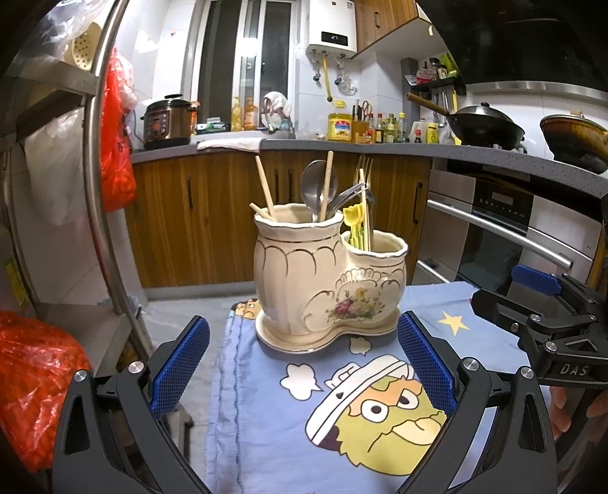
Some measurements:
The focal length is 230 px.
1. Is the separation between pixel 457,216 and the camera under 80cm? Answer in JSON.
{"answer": true}
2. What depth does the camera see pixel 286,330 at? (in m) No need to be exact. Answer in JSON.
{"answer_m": 0.23}
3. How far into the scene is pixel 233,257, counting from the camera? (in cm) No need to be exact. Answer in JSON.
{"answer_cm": 111}
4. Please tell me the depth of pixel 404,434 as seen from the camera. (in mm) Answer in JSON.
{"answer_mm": 144}
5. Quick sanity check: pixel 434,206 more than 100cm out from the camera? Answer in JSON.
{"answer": false}
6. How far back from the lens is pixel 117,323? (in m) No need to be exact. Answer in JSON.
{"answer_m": 0.31}
